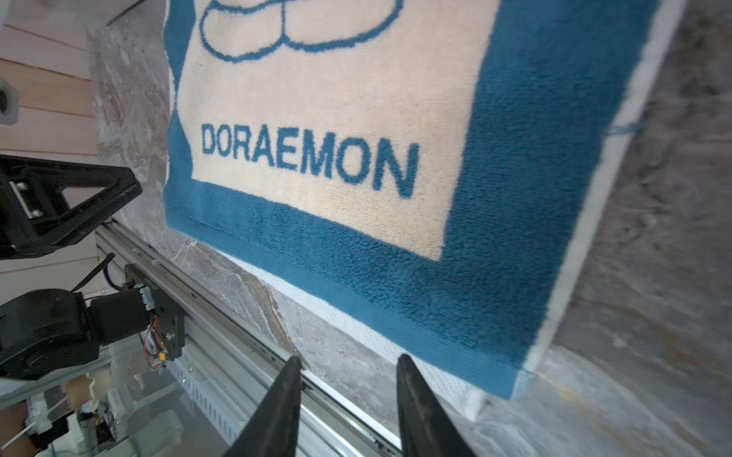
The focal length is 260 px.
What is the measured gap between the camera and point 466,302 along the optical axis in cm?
12.5

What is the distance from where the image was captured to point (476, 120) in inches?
4.26

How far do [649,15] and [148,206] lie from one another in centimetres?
47.5

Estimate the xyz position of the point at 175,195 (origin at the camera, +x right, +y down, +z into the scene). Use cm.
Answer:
(-18.9, -2.9, 27.9)

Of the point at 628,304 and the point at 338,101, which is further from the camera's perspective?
the point at 338,101

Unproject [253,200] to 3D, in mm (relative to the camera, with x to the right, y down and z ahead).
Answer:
(-74, -17, 199)

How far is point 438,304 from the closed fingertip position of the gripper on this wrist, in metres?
0.06

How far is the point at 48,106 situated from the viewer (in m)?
0.47

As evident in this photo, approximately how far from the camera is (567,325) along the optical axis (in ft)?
0.36

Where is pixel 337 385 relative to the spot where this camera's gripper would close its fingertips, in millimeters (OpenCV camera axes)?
(-7, 63, 98)

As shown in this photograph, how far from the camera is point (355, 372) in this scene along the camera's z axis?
0.592 ft

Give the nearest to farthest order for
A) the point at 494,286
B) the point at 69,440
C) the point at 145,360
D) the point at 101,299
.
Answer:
the point at 494,286
the point at 101,299
the point at 145,360
the point at 69,440

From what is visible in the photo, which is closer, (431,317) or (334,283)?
(431,317)

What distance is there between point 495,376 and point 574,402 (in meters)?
0.03

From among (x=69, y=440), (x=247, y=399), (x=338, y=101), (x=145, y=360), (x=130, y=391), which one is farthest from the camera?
(x=69, y=440)

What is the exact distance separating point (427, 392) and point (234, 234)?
0.634 ft

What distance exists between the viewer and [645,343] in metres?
0.10

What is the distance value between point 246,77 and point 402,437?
21.7 centimetres

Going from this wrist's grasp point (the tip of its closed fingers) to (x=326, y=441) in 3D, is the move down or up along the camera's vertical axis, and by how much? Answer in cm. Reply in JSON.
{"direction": "down", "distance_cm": 11.8}

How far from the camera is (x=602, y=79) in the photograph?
88 mm

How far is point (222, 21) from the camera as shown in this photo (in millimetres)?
194

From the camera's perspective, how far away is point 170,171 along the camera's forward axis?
0.917 ft

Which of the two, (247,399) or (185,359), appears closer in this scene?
(247,399)

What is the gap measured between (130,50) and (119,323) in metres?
0.34

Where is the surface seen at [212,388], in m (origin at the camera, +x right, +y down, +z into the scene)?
(-0.166, 0.188, 0.312)

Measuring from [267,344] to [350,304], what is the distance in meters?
0.15

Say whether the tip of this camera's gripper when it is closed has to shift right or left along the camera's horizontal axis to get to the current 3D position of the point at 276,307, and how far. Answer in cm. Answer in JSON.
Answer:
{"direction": "left", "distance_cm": 6.2}
